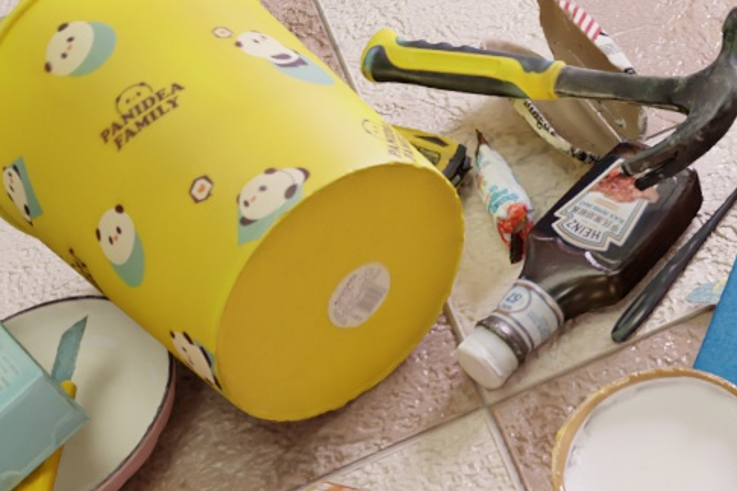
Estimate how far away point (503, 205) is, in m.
0.937
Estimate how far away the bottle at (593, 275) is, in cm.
89.2
